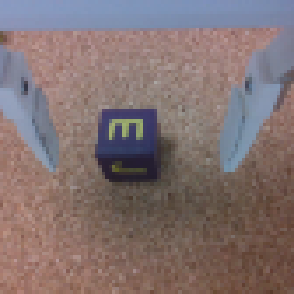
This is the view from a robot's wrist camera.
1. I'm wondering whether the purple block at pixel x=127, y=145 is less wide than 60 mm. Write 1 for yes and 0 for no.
1
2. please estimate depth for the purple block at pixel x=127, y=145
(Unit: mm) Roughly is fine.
215 mm.
